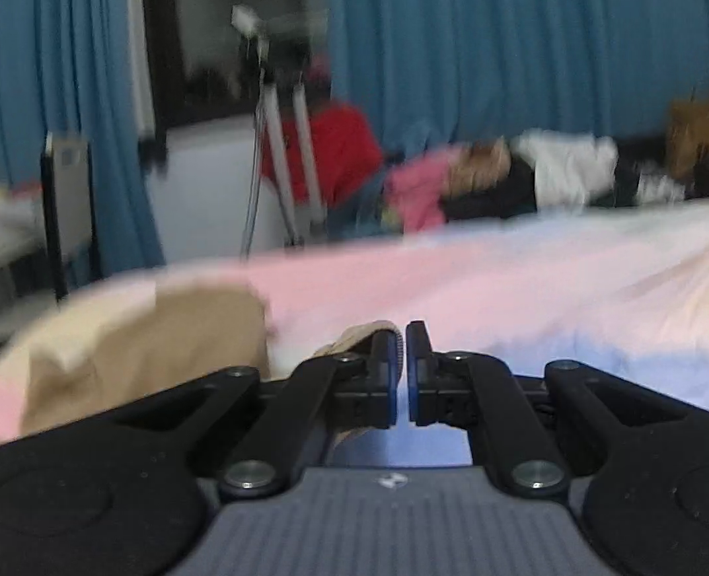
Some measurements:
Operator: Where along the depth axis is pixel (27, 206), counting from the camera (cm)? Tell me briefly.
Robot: That's 136 cm.
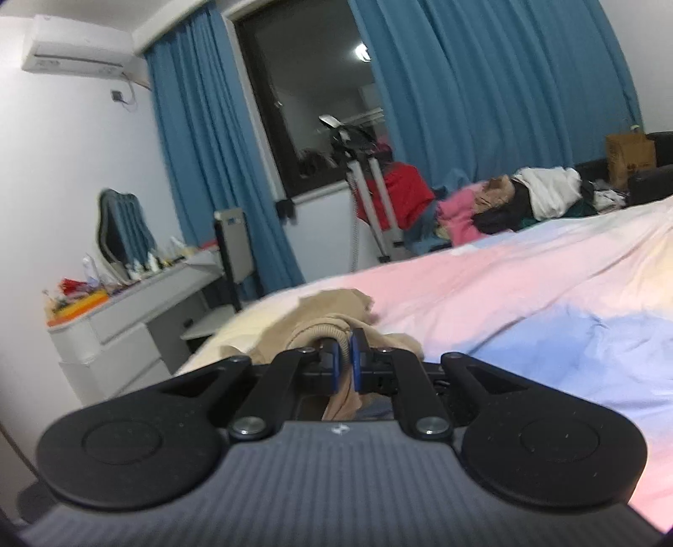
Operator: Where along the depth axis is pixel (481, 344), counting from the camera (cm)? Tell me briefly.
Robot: That's 33 cm.
